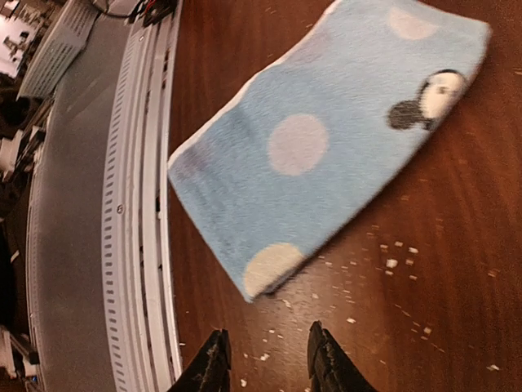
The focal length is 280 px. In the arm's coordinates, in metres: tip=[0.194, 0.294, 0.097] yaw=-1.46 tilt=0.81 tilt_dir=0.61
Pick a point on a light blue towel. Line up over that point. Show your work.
Light blue towel: at (323, 126)
Going straight down, the gripper lands at: (329, 309)
Offset right in the picture ≈ 0.008 m, ignoring height (the point only appears left of the landing spot because of the viewpoint)
Offset up in the picture ≈ 0.118 m
Picture right, in the arm's axes = (cos(yaw), sin(yaw)) = (cos(-1.46), sin(-1.46)) = (0.111, -0.994)
Picture up, in the arm's axes = (-sin(yaw), cos(yaw)) = (0.994, 0.111)
Move = offset right · picture right + offset up · picture up = 0.008 · (0.111, -0.994) + 0.118 · (0.994, 0.111) = (0.118, 0.005) m
Goal = tip + move = (0.194, 0.294) + (0.118, 0.005) = (0.312, 0.299) m
Distance to move = √(0.118² + 0.005²) = 0.118 m
Already lined up (within 0.02 m)? 0.118 ≥ 0.02, so no
